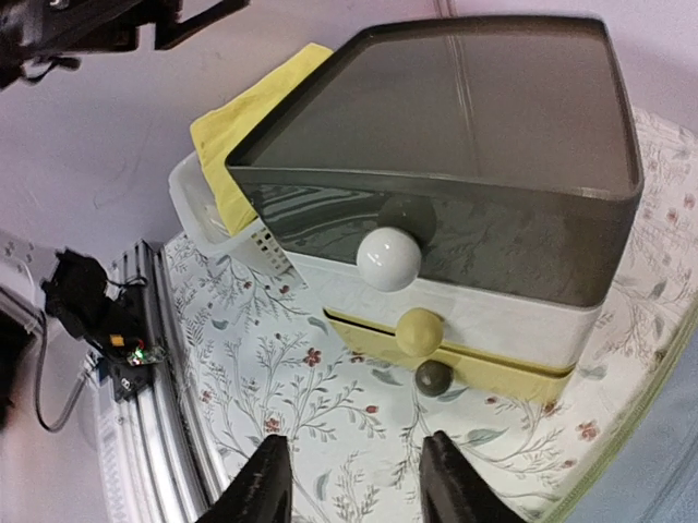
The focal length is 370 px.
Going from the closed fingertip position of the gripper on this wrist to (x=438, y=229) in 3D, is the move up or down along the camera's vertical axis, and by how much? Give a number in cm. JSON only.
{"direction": "up", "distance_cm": 6.5}

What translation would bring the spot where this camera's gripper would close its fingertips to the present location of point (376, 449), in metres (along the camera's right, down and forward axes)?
(0.020, 0.102, 0.183)

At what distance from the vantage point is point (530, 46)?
19.2 centimetres

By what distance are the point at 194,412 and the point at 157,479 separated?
0.295 feet

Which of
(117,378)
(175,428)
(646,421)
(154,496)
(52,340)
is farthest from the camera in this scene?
(52,340)

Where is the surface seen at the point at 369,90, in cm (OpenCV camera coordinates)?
(1.1, -10.2, 20.8)

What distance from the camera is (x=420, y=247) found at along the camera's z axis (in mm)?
168

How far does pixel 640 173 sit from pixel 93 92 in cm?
63.9

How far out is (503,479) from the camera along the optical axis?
0.227 metres

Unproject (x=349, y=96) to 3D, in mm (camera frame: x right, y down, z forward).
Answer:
(-1, -100, 212)

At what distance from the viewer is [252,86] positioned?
56.4 centimetres

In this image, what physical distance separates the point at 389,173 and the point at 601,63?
15.1cm

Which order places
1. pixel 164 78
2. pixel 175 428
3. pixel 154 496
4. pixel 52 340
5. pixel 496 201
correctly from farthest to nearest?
pixel 52 340, pixel 164 78, pixel 175 428, pixel 154 496, pixel 496 201

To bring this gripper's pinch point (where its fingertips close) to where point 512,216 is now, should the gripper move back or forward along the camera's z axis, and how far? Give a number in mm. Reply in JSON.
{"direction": "forward", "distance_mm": 33}

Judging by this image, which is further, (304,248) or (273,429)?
(273,429)

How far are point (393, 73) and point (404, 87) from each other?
25 mm

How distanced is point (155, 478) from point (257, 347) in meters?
0.192

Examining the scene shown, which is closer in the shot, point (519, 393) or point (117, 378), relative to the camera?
point (519, 393)

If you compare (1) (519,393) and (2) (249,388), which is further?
(2) (249,388)

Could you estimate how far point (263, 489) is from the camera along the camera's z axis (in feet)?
0.212

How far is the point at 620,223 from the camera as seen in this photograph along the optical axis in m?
0.103

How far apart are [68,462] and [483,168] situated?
0.584m

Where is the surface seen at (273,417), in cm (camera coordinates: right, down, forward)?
(-7.3, 14.8, 32.2)

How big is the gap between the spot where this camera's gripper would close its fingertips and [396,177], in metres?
0.097

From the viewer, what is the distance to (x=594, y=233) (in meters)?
0.111

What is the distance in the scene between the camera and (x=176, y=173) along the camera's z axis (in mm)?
480

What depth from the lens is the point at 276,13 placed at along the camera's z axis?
0.506 metres
